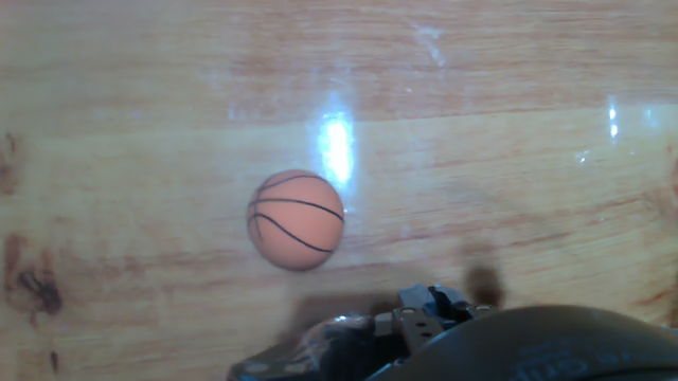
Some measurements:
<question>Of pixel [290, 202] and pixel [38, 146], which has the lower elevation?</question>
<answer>Pixel [38, 146]</answer>
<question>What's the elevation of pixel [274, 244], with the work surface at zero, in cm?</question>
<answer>5.3 cm</answer>
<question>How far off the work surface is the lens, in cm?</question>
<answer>33.2 cm</answer>
